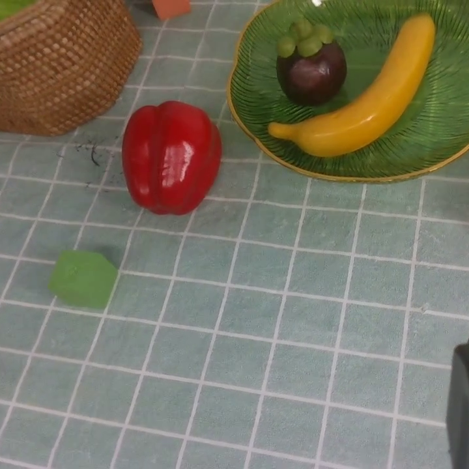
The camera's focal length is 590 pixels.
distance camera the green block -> around 46.5 cm
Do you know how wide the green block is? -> around 4.8 cm
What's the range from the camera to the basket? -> around 50.7 cm
